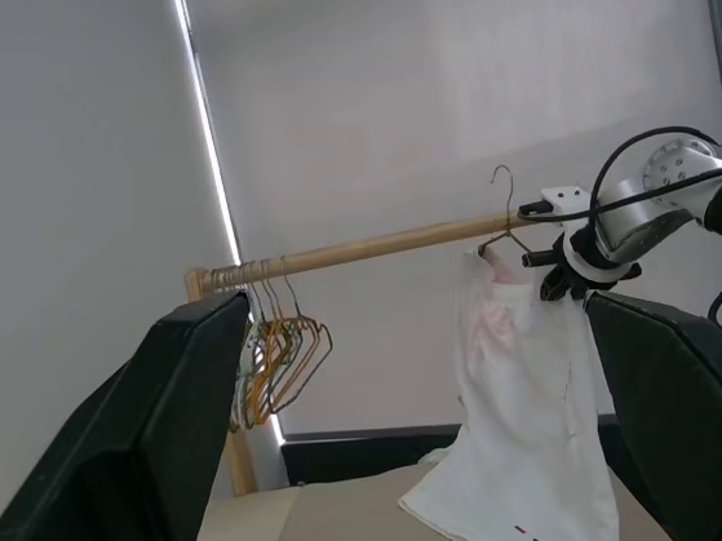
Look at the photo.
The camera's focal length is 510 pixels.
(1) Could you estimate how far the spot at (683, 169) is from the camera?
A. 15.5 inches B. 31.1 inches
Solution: A
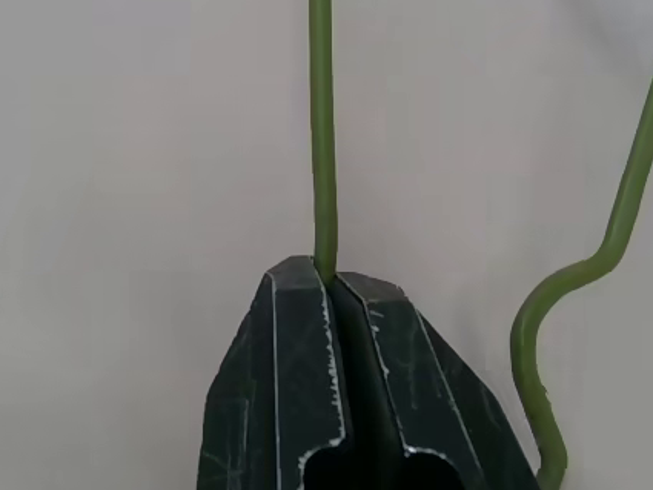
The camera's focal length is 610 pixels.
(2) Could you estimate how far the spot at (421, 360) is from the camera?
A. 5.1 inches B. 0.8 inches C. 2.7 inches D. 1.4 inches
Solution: C
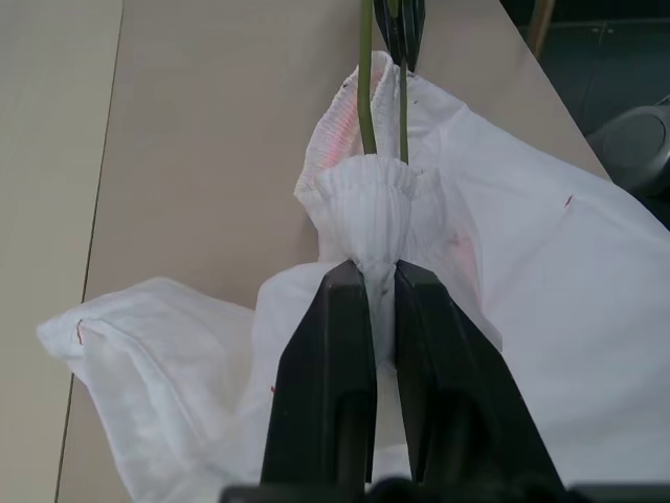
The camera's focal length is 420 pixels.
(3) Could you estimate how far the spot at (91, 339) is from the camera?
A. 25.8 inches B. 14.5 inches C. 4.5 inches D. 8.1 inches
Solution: D
